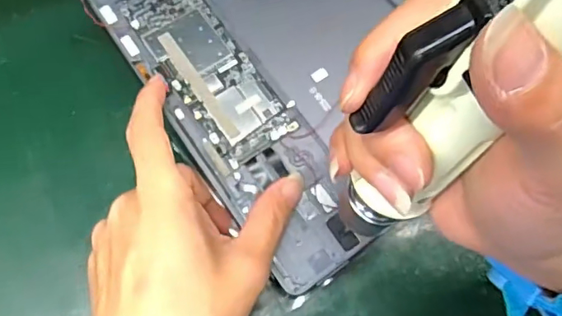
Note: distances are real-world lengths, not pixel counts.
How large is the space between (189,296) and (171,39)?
0.149 metres

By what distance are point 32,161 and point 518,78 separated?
0.885ft

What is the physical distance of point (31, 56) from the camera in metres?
0.317

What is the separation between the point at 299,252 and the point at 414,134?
118 mm

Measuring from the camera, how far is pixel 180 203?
0.749ft

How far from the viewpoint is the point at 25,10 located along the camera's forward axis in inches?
12.78

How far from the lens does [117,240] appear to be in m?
0.232

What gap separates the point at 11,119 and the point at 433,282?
0.848 ft

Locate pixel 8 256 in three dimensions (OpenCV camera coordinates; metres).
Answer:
(-0.149, 0.053, 0.286)

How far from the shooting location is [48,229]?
0.294 meters

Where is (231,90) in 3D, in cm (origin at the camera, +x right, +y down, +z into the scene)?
(-2.8, -3.9, 29.4)

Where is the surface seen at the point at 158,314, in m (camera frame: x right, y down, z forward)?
(-0.050, 0.062, 0.217)

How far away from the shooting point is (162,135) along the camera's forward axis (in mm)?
244

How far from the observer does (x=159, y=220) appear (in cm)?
22.5

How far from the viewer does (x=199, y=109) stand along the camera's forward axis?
0.947 ft

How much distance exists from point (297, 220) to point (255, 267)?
0.046 m

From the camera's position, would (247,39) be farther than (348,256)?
Yes

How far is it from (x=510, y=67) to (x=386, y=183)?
0.073 meters

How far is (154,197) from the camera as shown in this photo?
0.228 m
